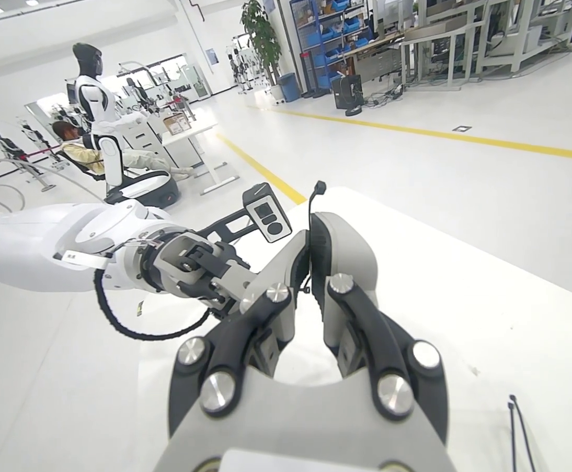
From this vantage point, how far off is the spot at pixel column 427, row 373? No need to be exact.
About 0.06 m
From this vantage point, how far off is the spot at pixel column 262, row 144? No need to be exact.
About 3.47 m
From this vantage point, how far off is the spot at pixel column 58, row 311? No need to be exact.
About 1.98 m
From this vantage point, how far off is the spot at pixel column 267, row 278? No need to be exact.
About 0.09 m
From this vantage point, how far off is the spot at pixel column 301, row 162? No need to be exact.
About 2.59 m
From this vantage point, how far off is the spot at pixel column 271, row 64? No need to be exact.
About 4.72 m
